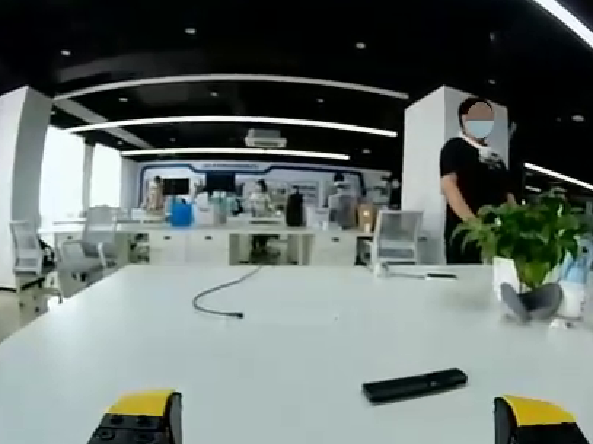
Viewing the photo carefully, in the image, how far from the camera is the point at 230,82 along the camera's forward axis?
10.576ft

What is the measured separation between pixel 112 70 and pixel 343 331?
3.26 metres

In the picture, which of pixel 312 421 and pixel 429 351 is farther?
pixel 429 351

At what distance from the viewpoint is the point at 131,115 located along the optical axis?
388.7 cm

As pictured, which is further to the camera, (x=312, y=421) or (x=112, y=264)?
(x=112, y=264)

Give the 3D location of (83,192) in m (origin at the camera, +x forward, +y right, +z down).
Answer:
(4.021, -3.399, -0.507)

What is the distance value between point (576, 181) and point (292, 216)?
4.09m

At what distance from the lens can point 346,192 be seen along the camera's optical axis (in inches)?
136.09

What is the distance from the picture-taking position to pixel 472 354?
1.384 feet

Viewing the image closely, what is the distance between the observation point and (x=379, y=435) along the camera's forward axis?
0.26m

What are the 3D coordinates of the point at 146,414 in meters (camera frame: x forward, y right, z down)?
(0.079, -0.053, 0.061)

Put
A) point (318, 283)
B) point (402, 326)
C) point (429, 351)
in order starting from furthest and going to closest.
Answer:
1. point (318, 283)
2. point (402, 326)
3. point (429, 351)

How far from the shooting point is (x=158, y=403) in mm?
87

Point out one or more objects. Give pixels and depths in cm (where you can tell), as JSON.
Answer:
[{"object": "potted plant", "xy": [526, 258], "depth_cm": 59.3}, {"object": "thin dark cable", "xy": [241, 315]}, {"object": "slim black remote control", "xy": [413, 385], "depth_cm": 34.2}]

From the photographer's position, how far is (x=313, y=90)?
3478mm

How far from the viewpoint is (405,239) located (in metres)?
2.59

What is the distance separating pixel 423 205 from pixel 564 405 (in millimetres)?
2798

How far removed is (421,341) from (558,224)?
0.46 m
